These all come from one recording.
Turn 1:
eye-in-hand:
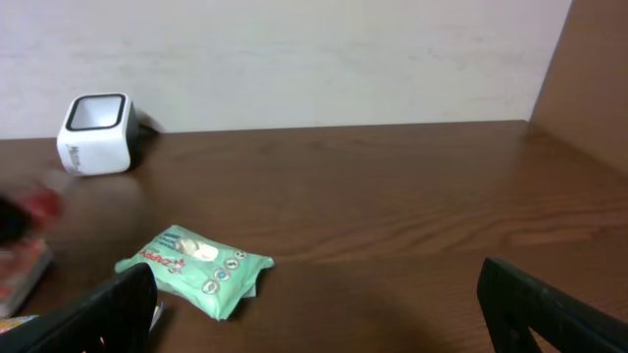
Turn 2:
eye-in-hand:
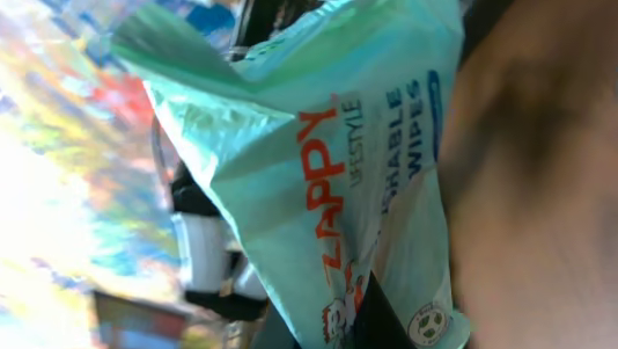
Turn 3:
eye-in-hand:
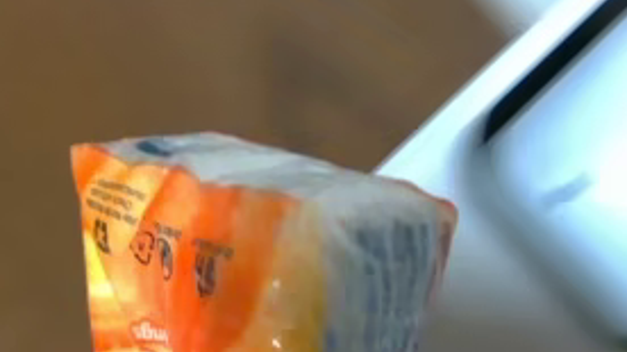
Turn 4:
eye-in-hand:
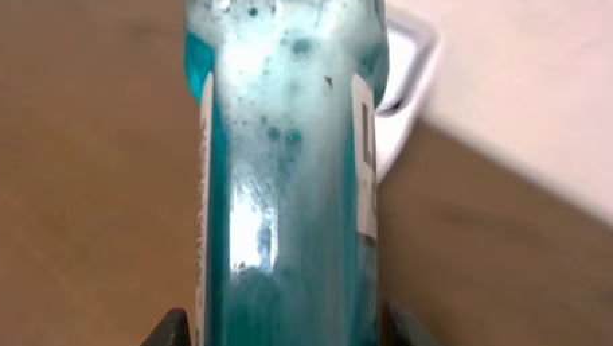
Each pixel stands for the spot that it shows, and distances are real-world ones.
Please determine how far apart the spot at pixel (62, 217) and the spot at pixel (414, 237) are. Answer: 24.0cm
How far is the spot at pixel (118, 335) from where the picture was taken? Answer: 22.0cm
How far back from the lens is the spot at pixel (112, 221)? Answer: 26.2cm
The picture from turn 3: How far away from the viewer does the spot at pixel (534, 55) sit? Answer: 18.1cm
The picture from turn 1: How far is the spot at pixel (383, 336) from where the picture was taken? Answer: 25.0cm
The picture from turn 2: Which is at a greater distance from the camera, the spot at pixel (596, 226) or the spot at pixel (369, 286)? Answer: The spot at pixel (596, 226)
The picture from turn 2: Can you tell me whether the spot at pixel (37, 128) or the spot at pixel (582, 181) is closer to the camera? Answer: The spot at pixel (582, 181)
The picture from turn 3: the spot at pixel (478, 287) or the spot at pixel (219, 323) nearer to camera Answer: The spot at pixel (219, 323)
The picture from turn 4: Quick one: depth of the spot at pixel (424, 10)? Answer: 35.1cm
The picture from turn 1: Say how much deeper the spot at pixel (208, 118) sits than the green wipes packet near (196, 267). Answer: 29.9cm
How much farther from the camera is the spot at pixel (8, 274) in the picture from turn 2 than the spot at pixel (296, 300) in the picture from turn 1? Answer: 132.2cm
